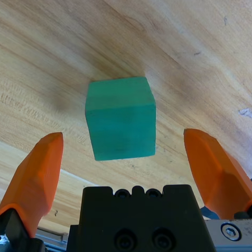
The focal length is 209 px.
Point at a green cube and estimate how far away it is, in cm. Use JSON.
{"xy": [120, 117], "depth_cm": 11.9}
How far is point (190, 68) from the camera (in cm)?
14.4
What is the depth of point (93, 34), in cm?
13.0
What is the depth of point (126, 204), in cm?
7.2
